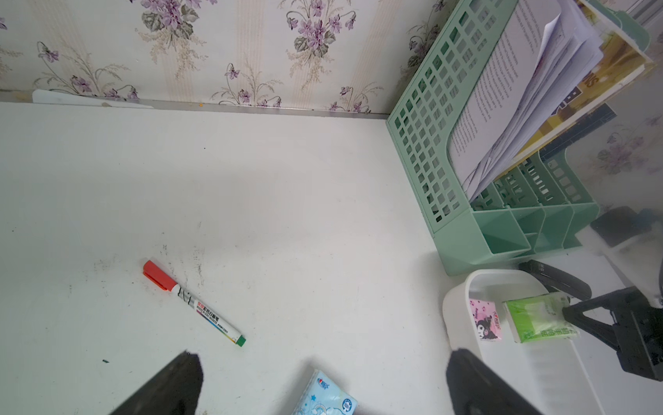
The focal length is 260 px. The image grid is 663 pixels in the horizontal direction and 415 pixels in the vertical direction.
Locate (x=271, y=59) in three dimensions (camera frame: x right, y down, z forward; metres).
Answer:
(-0.103, -0.236, 0.451)

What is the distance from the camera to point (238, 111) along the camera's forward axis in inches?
18.75

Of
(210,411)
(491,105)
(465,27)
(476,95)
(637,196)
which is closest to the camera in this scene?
(210,411)

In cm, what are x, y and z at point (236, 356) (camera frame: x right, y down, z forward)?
(-10.8, 15.7, 29.0)

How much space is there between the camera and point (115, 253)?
0.987 ft

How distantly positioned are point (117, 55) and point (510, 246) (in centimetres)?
64.1

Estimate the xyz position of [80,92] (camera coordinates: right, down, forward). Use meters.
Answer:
(-0.388, -0.166, 0.399)

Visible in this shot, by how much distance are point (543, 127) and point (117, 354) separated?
61.9cm

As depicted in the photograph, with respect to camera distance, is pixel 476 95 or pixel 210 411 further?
pixel 476 95

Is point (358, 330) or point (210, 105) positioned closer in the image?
point (358, 330)

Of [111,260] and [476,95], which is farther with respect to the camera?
[476,95]

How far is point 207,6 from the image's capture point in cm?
36.9

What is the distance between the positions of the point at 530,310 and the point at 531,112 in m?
0.249

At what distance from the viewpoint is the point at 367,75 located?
1.750 ft

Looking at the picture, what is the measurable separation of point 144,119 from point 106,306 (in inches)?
10.29

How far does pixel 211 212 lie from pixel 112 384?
0.197 m

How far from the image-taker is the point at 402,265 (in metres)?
0.415

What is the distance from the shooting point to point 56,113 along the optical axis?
0.361 m

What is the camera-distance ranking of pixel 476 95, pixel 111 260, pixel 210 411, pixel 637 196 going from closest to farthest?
1. pixel 210 411
2. pixel 111 260
3. pixel 476 95
4. pixel 637 196

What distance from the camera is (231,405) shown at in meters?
0.268

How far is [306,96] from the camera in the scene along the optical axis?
527mm

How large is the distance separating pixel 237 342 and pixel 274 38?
16.51 inches

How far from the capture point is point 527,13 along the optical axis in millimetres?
298
